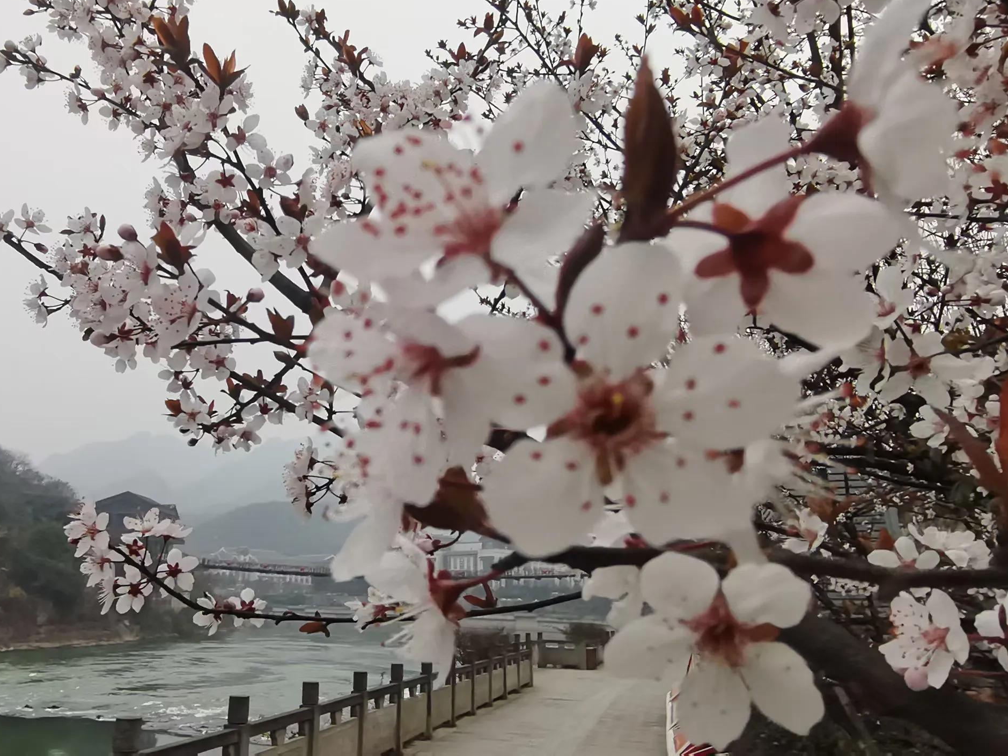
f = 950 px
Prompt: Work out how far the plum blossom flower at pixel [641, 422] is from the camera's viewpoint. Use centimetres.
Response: 7.7 cm.

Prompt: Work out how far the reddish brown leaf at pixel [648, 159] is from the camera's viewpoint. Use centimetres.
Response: 7.5 cm.

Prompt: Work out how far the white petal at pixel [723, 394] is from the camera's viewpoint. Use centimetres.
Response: 7.5 cm.

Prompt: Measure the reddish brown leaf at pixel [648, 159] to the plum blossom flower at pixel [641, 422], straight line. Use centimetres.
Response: 2.1 cm.

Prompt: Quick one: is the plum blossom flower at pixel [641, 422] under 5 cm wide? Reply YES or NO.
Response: YES.

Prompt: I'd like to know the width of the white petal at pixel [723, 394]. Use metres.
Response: 0.009 m.

